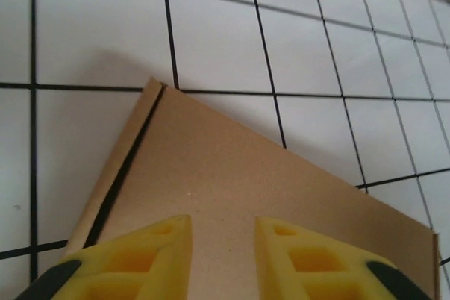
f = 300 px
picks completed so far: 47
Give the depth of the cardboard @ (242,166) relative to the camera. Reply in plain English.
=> That's 22.5 cm.
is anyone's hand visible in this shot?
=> No, there's no hand in view.
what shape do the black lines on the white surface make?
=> They cross to form a grid of four-sided cells.
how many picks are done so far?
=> 47 picks are done so far.
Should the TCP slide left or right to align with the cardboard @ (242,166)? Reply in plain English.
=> The cardboard @ (242,166)? right.
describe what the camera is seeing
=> A brown cardboard piece lies on a white surface with a black grid, with two yellow gripper fingers with dark parts at the bottom edge.
